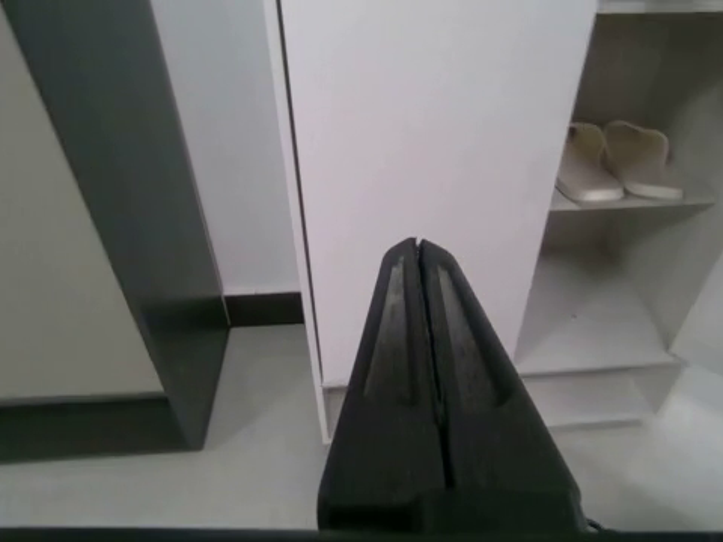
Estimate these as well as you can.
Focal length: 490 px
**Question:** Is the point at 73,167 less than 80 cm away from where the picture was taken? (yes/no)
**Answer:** Yes

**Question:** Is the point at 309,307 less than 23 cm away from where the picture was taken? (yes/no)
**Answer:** No

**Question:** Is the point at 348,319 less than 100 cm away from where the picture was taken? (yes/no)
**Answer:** Yes

